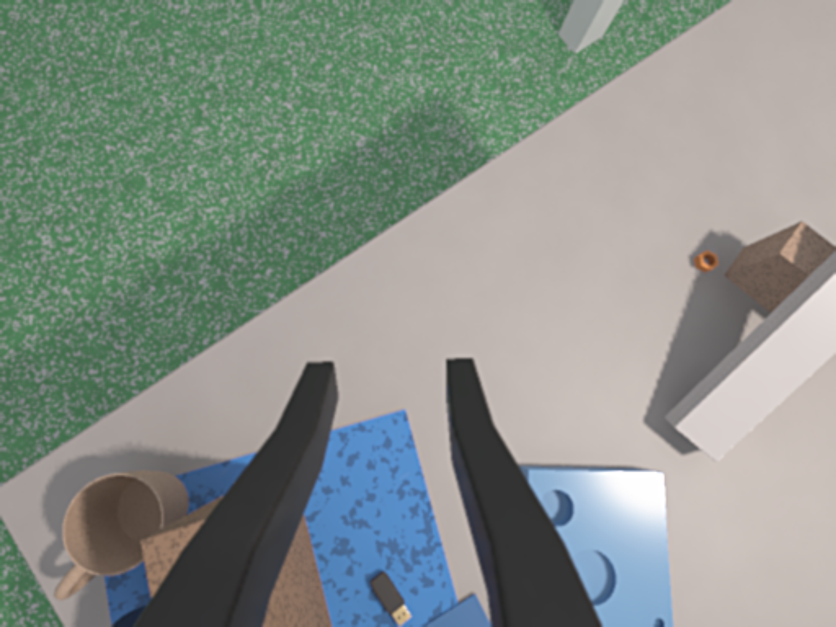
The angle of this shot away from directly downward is 13°.
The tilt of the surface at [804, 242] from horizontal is 0°.
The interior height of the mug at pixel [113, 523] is 6.0 cm.
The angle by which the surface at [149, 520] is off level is 0°.
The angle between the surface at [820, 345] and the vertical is 67°.
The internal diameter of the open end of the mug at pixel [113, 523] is 6.8 cm.
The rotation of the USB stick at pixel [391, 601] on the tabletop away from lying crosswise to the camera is 55°.
